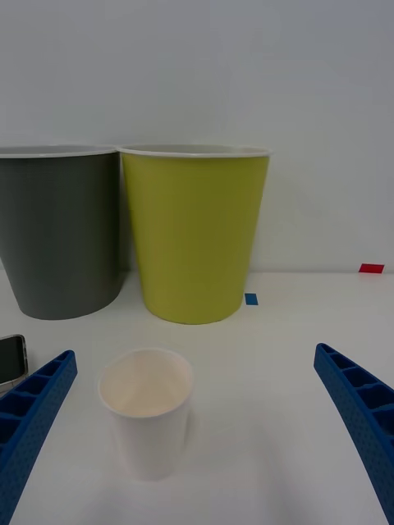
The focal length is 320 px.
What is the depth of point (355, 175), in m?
0.529
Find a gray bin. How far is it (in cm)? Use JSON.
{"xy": [59, 225], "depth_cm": 39.8}
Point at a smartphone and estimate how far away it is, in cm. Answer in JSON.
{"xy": [12, 353], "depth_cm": 33.5}
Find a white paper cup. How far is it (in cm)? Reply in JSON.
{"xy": [148, 404], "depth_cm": 28.0}
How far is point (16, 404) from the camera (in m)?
0.118
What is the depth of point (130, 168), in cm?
38.4
